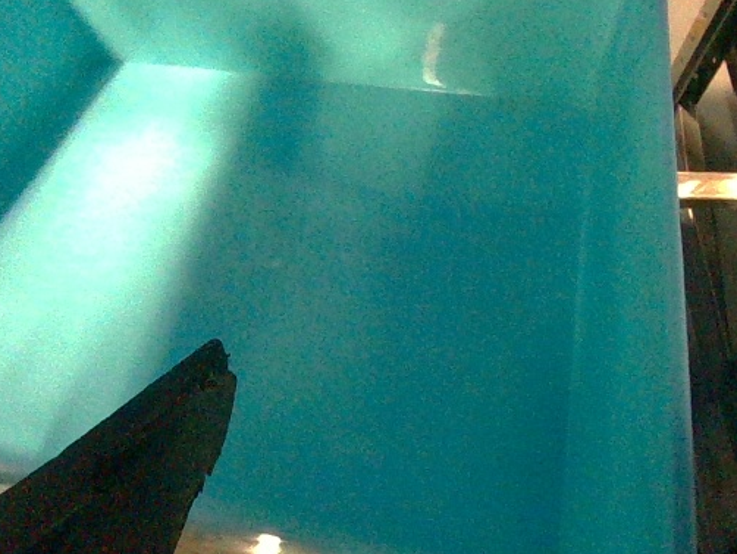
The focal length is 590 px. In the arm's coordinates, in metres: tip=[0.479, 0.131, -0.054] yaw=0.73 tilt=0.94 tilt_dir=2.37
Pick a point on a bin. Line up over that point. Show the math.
Bin: at (380, 202)
Going straight down, the gripper lands at: (486, 428)
Error right in the picture ≈ -0.049 m
Error up in the picture ≈ 0.108 m
Picture right, in the arm's axes = (cos(yaw), sin(yaw)) = (cos(0.73), sin(0.73)) = (0.745, 0.667)
Picture up, in the arm's axes = (-sin(yaw), cos(yaw)) = (-0.667, 0.745)
Move = error right × picture right + error up × picture up = -0.049 × (0.745, 0.667) + 0.108 × (-0.667, 0.745) = (-0.109, 0.048) m
Goal = tip + move = (0.479, 0.131) + (-0.109, 0.048) = (0.370, 0.179) m
Distance to move = √((-0.109)² + 0.048²) = 0.119 m
Lined up before moving (within 0.02 m)? 0.119 ≥ 0.02, so no
